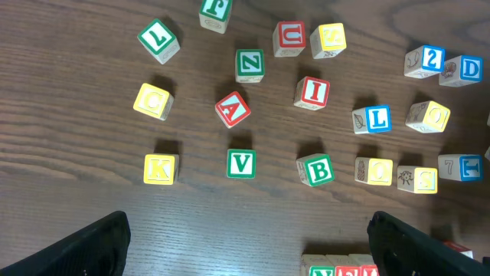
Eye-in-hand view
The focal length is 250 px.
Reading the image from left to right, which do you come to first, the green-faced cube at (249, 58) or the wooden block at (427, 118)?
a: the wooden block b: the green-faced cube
b
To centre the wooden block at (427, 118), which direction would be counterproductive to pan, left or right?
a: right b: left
b
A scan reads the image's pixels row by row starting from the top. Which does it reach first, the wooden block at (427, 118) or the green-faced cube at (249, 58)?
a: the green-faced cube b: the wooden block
a
